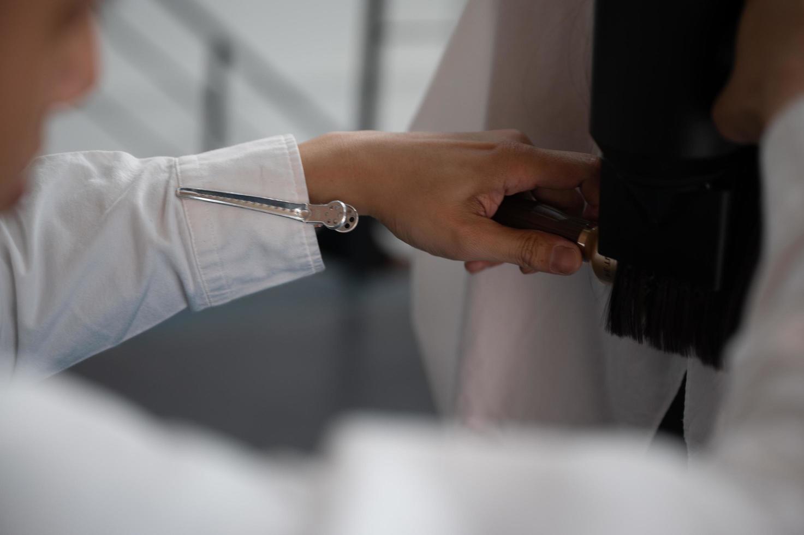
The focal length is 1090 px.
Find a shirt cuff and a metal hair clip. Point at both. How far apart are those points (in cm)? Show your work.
Shirt cuff: pixel (246, 232), depth: about 61.2 cm
Metal hair clip: pixel (282, 208), depth: about 61.1 cm
Offset across the image: about 2.4 cm
Depth offset = 61.2 - 61.1 = 0.1 cm
Straight-line distance = sqrt(offset across the image^2 + depth offset^2) = sqrt(2.4^2 + 0.1^2) = 2.4 cm
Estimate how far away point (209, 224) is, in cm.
60.8
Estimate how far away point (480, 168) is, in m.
0.580
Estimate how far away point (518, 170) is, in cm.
57.2
